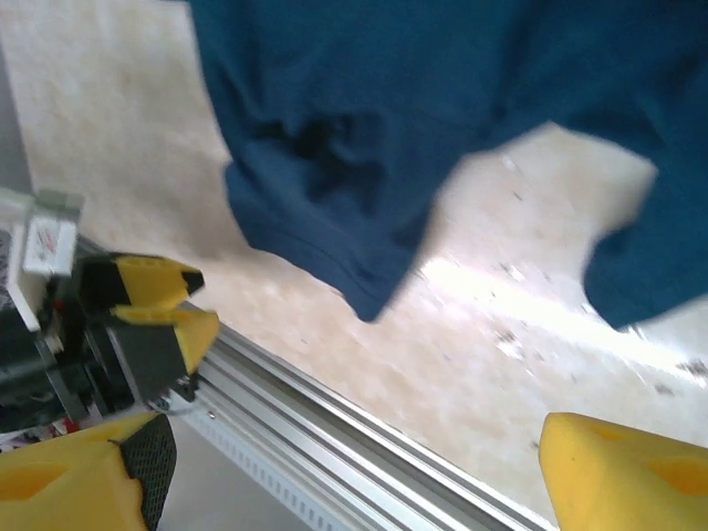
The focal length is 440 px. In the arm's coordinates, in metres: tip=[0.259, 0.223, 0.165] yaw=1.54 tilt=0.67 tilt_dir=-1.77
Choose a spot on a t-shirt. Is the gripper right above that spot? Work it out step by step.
T-shirt: pixel (365, 111)
Where the gripper would land: (551, 257)
Error right in the image ≈ -0.097 m
Error up in the image ≈ 0.067 m
Image right, in the arm's axes = (cos(yaw), sin(yaw)) = (cos(1.54), sin(1.54)) = (0.031, 1.000)
Image up, in the arm's axes = (-sin(yaw), cos(yaw)) = (-1.000, 0.031)
Move = error right × image right + error up × image up = -0.097 × (0.031, 1.000) + 0.067 × (-1.000, 0.031) = (-0.070, -0.095) m
Target = tip + move = (0.259, 0.223) + (-0.070, -0.095) = (0.189, 0.128) m
Length of the move = √((-0.070)² + (-0.095)²) = 0.118 m
Lined up (within 0.02 m)? 0.118 ≥ 0.02, so no
